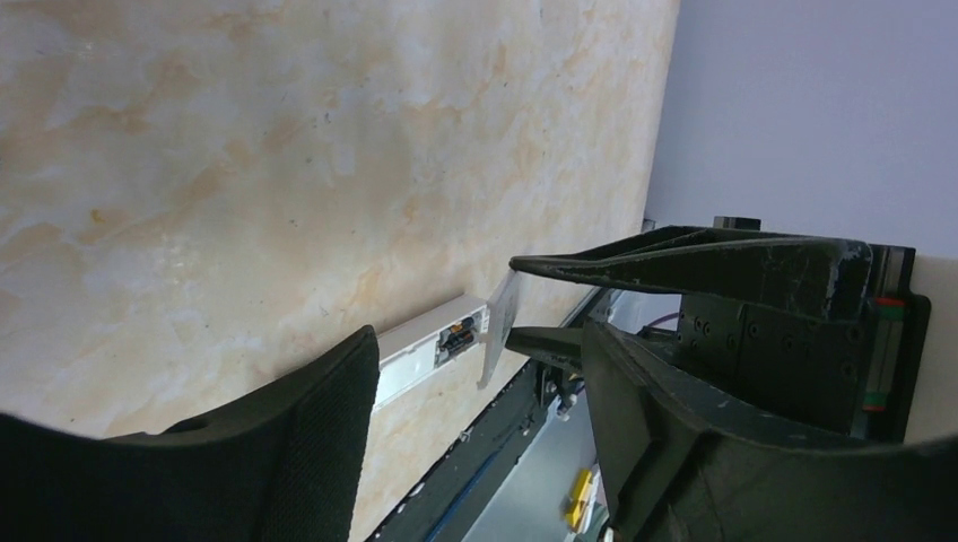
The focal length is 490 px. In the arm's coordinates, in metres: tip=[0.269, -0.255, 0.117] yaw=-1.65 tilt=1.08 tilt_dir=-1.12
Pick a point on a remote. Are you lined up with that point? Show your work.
Remote: pixel (424, 346)
Going straight down, the gripper lands at: (272, 264)
Error right in the picture ≈ 0.069 m
Error up in the picture ≈ -0.068 m
Picture right, in the arm's axes = (cos(yaw), sin(yaw)) = (cos(-1.65), sin(-1.65)) = (-0.079, -0.997)
Picture up, in the arm's axes = (-sin(yaw), cos(yaw)) = (0.997, -0.079)
Move = error right × picture right + error up × picture up = 0.069 × (-0.079, -0.997) + (-0.068) × (0.997, -0.079) = (-0.073, -0.063) m
Goal = tip + move = (0.269, -0.255) + (-0.073, -0.063) = (0.196, -0.318) m
Distance to move = √((-0.073)² + (-0.063)²) = 0.096 m
Lined up (within 0.02 m)? 0.096 ≥ 0.02, so no
